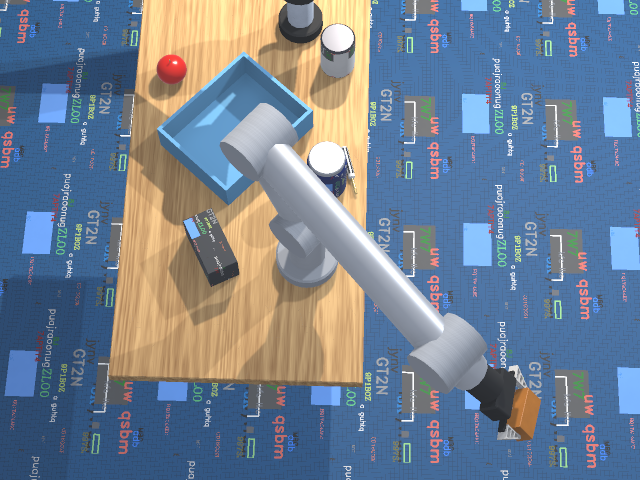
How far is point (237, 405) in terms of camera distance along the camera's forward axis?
11.590 ft

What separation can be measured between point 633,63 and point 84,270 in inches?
65.19

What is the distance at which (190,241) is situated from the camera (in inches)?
109.37

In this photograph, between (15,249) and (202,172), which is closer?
(202,172)

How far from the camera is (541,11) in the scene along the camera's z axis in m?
3.975

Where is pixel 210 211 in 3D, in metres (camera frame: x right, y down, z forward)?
(-0.221, -0.057, 2.751)

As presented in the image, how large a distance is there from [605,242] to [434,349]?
147.6 centimetres

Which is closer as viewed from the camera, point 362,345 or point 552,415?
point 362,345

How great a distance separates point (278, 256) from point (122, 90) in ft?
4.298

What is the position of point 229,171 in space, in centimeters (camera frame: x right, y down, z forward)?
(-19.0, -14.4, 286.2)

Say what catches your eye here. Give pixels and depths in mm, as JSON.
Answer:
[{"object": "box", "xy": [211, 247], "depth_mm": 2721}, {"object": "block", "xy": [524, 413], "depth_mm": 2503}]

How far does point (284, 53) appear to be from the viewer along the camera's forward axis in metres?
2.972

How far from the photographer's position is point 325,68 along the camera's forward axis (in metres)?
2.926

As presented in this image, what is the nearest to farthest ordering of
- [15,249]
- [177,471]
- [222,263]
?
[222,263] → [177,471] → [15,249]

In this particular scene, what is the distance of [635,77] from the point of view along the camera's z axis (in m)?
3.890

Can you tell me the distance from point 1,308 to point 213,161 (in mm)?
1048

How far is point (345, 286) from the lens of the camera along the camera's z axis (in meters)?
2.766

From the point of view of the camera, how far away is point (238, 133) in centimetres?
241.6
